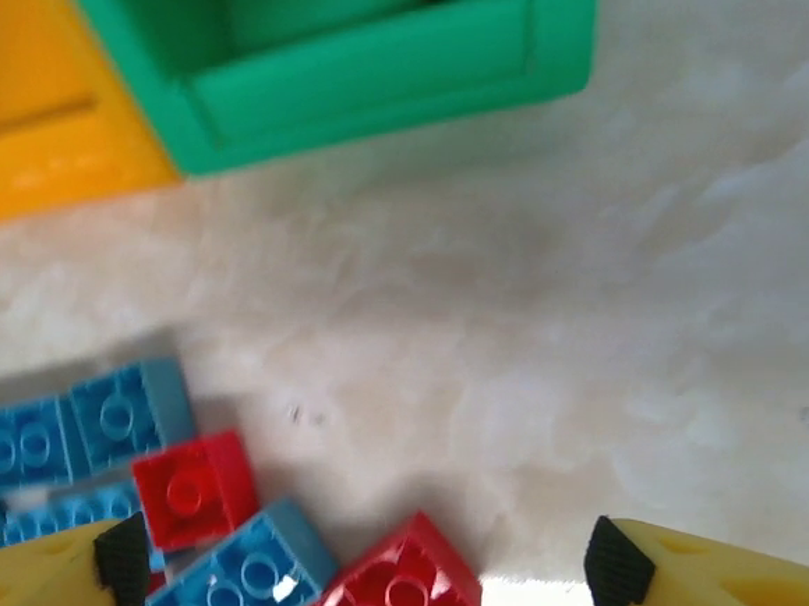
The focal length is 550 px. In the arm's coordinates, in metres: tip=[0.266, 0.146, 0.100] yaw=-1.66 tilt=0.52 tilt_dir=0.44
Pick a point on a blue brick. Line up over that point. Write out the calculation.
Blue brick: pixel (236, 578)
Spot straight below the gripper: (441, 446)
Gap right in the image ≈ -0.064 m
Gap up in the image ≈ -0.044 m
Image right, in the arm's axes = (cos(yaw), sin(yaw)) = (cos(-1.66), sin(-1.66)) = (-0.089, -0.996)
Image up, in the arm's axes = (-sin(yaw), cos(yaw)) = (0.996, -0.089)
Move = gap right × image right + gap up × image up = -0.064 × (-0.089, -0.996) + (-0.044) × (0.996, -0.089) = (-0.038, 0.068) m
Goal = tip + move = (0.266, 0.146) + (-0.038, 0.068) = (0.228, 0.214) m
Length of the move = √((-0.038)² + 0.068²) = 0.078 m
Lined up before moving (within 0.02 m)? 0.078 ≥ 0.02, so no
